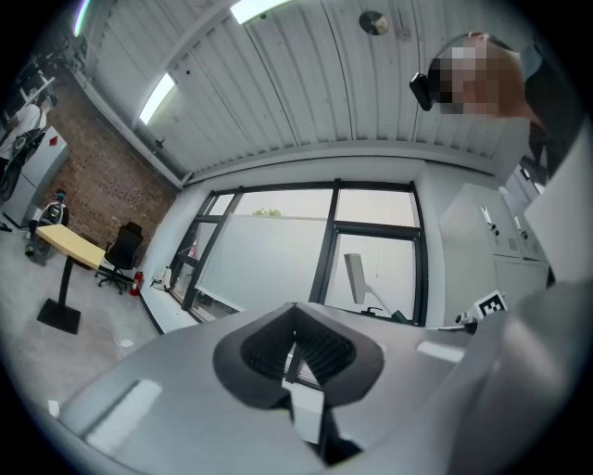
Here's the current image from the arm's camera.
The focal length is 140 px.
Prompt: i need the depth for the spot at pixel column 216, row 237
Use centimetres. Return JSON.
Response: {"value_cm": 190.0}

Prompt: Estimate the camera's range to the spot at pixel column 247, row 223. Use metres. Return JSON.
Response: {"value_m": 1.901}

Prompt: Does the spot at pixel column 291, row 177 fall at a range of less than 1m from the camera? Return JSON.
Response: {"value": false}

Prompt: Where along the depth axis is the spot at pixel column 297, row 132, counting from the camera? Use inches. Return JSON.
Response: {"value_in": 60.4}

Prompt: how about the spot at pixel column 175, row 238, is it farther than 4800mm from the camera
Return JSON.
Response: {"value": false}

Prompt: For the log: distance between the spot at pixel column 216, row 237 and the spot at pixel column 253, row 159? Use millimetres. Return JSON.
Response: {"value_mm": 1293}

